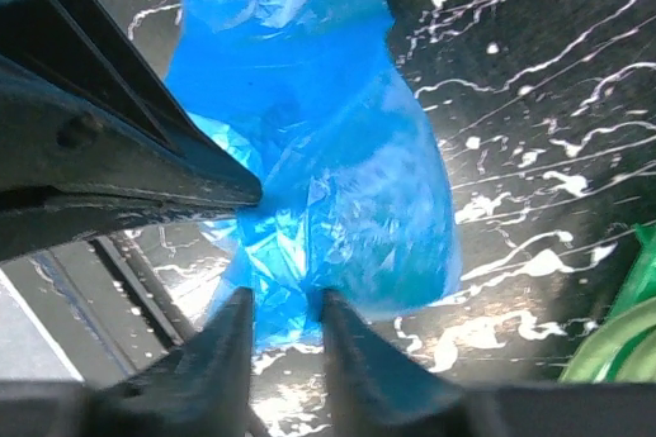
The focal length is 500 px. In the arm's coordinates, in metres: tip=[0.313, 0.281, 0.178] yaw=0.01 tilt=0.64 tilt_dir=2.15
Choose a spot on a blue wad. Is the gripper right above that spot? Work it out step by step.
Blue wad: at (362, 224)
Where the gripper would land: (289, 300)
Offset right in the picture ≈ 0.017 m
Offset up in the picture ≈ 0.022 m
Picture right, in the arm's axes = (cos(yaw), sin(yaw)) = (cos(0.01), sin(0.01)) = (1.000, 0.010)
Picture up, in the arm's axes = (-sin(yaw), cos(yaw)) = (-0.010, 1.000)
Move = offset right * picture right + offset up * picture up = 0.017 * (1.000, 0.010) + 0.022 * (-0.010, 1.000) = (0.017, 0.022) m
New position = tip + move = (0.313, 0.281) + (0.017, 0.022) = (0.330, 0.303) m
Distance to move = sqrt(0.017^2 + 0.022^2) = 0.028 m
Lined up (within 0.02 m)? 0.028 >= 0.02, so no
